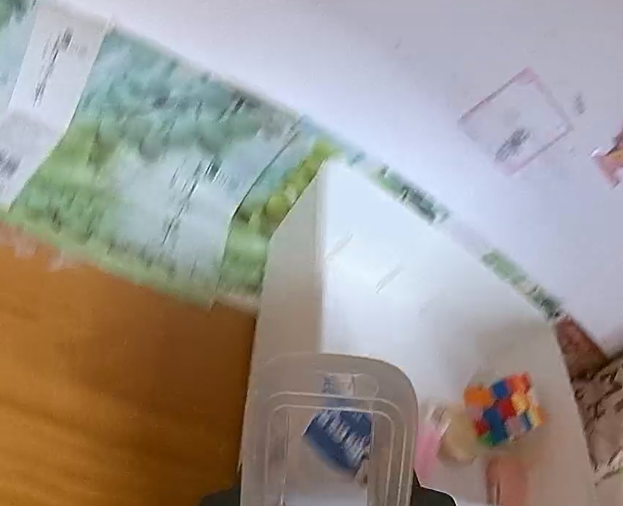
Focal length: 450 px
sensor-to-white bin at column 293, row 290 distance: 27cm.
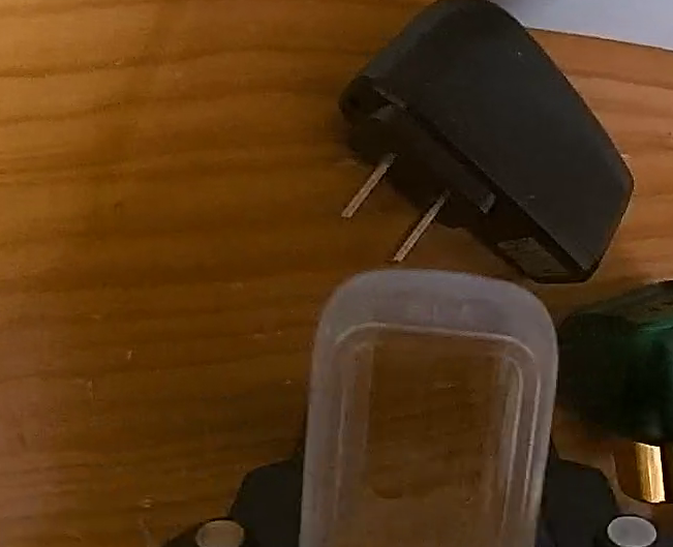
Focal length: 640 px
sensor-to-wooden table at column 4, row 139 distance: 12cm.
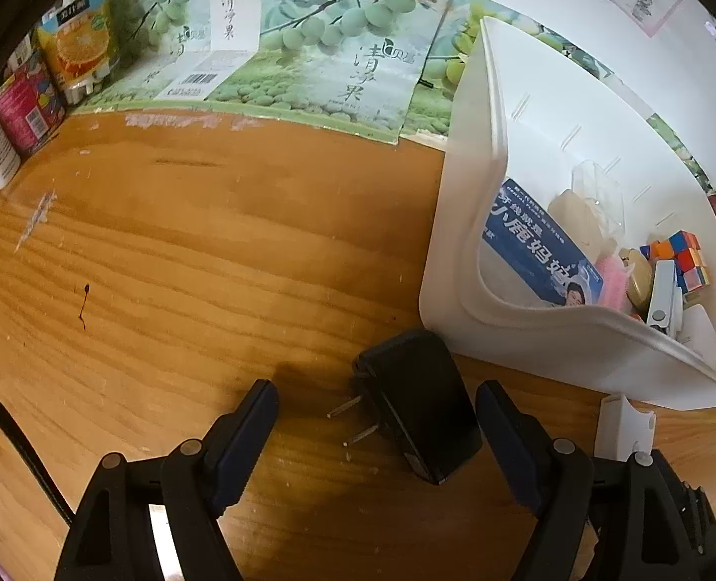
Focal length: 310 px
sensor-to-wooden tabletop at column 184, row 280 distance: 13cm.
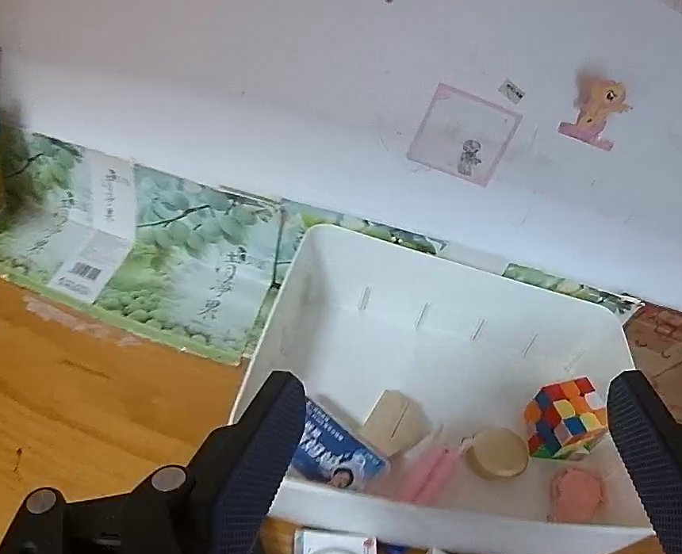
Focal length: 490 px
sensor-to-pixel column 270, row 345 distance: 36cm.
